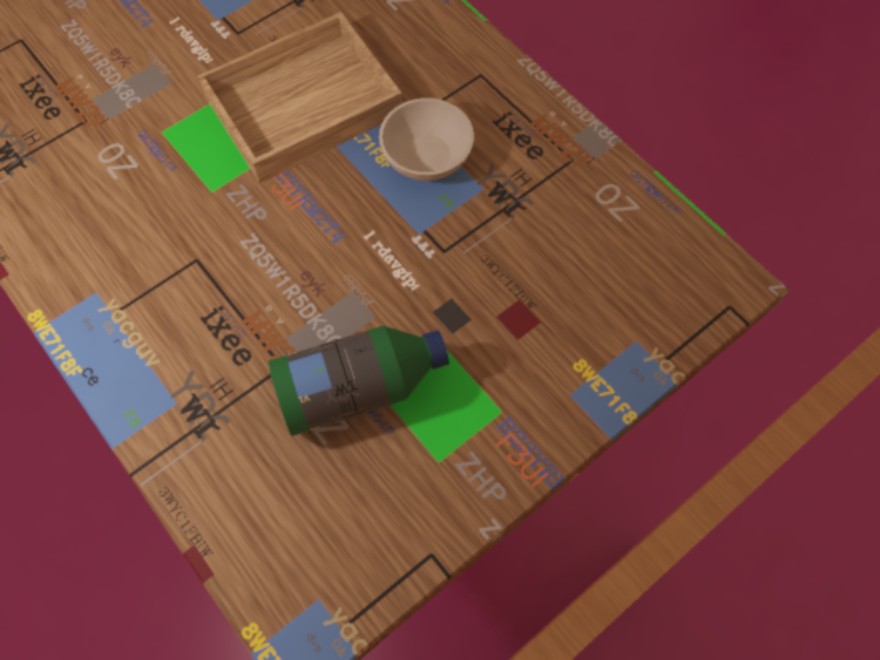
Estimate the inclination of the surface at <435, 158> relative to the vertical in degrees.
90
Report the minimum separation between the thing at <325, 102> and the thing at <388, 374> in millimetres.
195
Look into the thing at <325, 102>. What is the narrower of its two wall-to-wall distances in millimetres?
110
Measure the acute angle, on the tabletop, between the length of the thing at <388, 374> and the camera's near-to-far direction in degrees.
71
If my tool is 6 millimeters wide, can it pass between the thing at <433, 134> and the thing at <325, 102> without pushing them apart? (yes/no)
Yes
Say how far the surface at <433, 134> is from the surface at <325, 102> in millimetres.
113
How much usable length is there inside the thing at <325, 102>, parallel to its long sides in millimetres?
146
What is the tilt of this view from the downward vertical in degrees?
25
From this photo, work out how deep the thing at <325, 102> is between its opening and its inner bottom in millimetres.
26
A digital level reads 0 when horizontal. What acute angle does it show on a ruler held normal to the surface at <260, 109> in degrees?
90
